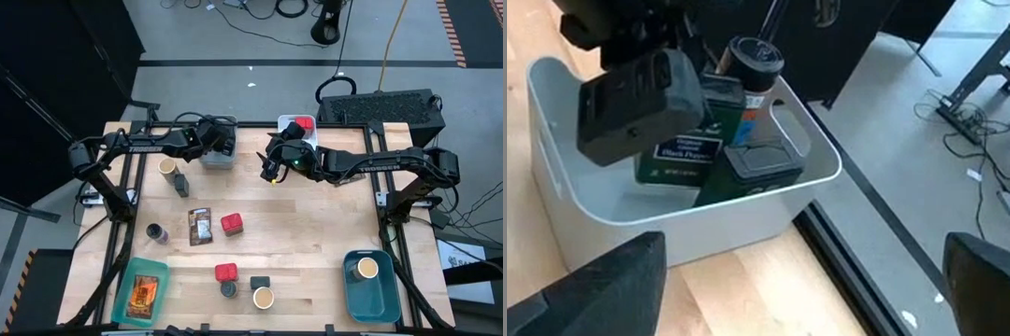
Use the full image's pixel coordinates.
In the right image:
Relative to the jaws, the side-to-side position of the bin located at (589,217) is 9.9 cm to the left.
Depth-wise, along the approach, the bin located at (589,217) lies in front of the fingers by 13.0 cm.
